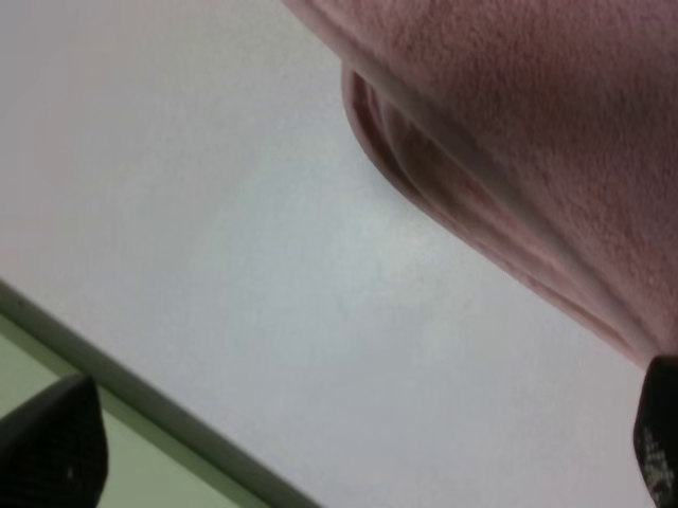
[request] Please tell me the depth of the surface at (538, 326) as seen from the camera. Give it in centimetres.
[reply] 18.4 cm.
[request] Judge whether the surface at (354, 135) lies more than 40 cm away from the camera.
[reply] Nope.
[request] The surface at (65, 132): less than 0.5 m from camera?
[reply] Yep.
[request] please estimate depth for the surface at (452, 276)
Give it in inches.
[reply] 7.4 in.
